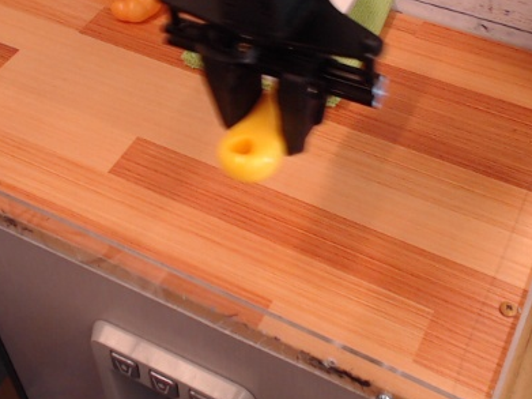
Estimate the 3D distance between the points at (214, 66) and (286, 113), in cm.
3.7
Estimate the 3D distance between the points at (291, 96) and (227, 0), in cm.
4.8
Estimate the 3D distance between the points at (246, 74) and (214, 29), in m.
0.03
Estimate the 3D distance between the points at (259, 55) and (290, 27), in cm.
2.4
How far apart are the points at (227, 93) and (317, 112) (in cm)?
4.3
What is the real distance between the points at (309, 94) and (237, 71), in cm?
4.2
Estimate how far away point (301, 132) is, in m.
0.36
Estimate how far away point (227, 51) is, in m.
0.35
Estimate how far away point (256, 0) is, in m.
0.32
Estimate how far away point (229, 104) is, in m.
0.37
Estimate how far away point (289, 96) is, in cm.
34.4
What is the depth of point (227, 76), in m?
0.36
